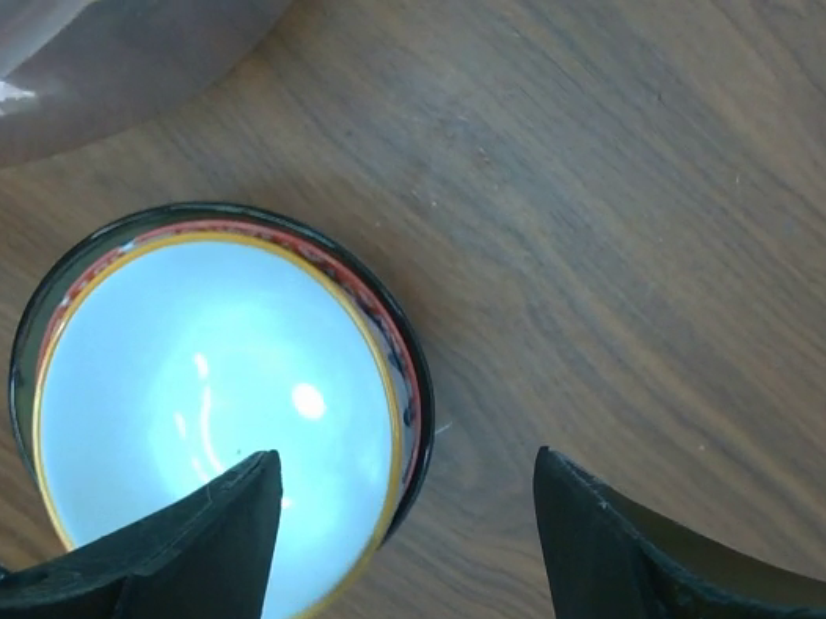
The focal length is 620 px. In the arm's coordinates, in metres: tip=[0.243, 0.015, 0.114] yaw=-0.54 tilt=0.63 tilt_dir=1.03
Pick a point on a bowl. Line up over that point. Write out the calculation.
Bowl: pixel (201, 336)
Going straight down, the gripper lands at: (405, 444)
Offset right in the picture ~ -0.064 m
Offset up in the picture ~ 0.022 m
Picture right, in the arm's axes = (cos(yaw), sin(yaw)) = (cos(-0.54), sin(-0.54)) = (0.858, -0.514)
Picture up, in the arm's axes = (-sin(yaw), cos(yaw)) = (0.514, 0.858)
Move = offset right * picture right + offset up * picture up = -0.064 * (0.858, -0.514) + 0.022 * (0.514, 0.858) = (-0.044, 0.052) m
New position = tip + move = (0.243, 0.015) + (-0.044, 0.052) = (0.199, 0.067) m
Distance to move = sqrt((-0.044)**2 + 0.052**2) = 0.068 m
Lined up before the move (within 0.02 m)? 0.068 >= 0.02, so no
